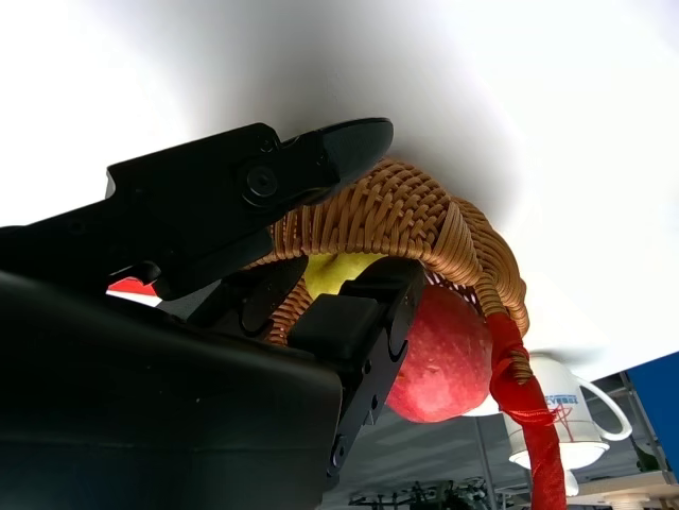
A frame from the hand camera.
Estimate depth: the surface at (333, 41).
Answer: 17.3 cm
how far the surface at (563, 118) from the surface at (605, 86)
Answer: 2.1 cm
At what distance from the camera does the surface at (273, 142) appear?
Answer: 8.9 cm
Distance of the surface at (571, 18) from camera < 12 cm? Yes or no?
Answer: no
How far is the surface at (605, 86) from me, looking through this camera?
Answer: 19.1 cm
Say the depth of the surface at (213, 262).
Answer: 8.0 cm
